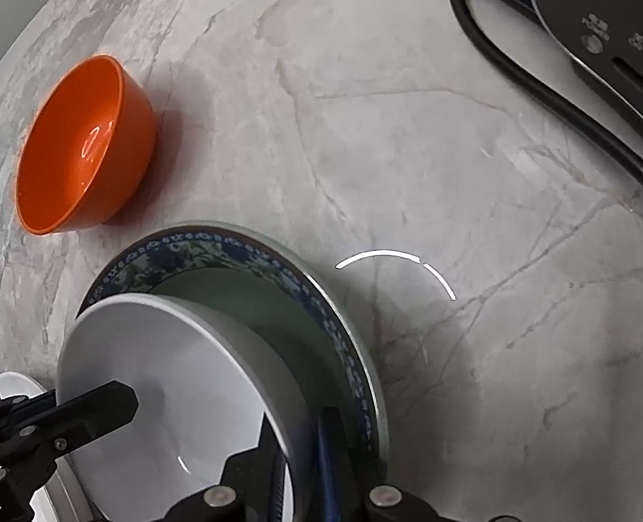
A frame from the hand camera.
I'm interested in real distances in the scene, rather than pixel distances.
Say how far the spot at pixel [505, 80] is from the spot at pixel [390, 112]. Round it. 2 inches
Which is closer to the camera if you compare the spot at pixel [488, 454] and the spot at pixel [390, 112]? the spot at pixel [488, 454]
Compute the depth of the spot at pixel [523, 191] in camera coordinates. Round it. 6 inches
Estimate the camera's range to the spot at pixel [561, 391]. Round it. 5 inches
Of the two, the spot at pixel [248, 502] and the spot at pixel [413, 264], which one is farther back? the spot at pixel [413, 264]
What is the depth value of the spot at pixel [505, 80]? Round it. 6 inches
